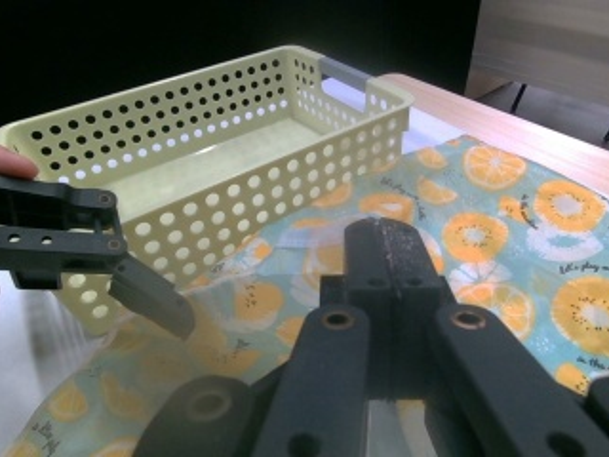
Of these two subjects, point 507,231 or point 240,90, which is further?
point 240,90

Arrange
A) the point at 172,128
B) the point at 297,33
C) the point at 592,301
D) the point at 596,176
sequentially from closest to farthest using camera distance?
the point at 592,301 < the point at 596,176 < the point at 172,128 < the point at 297,33

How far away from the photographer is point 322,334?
6.7 centimetres

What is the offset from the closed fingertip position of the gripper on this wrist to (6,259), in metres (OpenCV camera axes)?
(-0.128, 0.005, 0.050)

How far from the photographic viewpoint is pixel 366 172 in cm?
33.1

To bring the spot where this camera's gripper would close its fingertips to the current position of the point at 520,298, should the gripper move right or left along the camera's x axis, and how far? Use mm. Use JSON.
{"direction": "right", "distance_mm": 118}

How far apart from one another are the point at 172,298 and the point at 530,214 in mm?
255

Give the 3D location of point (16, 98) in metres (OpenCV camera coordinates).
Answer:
(-0.454, -0.207, 0.691)

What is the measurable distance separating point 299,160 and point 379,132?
0.07 m

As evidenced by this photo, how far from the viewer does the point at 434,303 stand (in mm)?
79

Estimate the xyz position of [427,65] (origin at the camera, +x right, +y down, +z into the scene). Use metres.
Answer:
(0.358, -0.474, 1.174)

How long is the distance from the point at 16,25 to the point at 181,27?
0.25 m

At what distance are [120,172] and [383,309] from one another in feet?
1.36

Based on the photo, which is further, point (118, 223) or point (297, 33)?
point (297, 33)

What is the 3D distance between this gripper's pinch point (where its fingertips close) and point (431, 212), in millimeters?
225

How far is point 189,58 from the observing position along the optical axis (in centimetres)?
81.0

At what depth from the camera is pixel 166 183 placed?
1.395ft

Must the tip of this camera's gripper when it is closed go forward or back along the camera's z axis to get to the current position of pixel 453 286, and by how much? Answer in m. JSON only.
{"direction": "forward", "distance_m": 0.157}

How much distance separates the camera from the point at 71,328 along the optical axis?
296 millimetres

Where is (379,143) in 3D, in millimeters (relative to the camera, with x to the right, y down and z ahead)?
(60, -67, 322)

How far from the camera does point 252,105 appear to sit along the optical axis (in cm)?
46.9

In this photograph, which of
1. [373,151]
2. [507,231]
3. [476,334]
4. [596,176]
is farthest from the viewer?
[596,176]

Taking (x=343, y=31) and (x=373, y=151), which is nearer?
(x=373, y=151)

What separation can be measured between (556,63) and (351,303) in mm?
1559

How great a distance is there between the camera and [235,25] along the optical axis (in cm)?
82.9

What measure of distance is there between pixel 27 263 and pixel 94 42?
68.0cm

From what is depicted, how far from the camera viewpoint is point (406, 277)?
83 millimetres
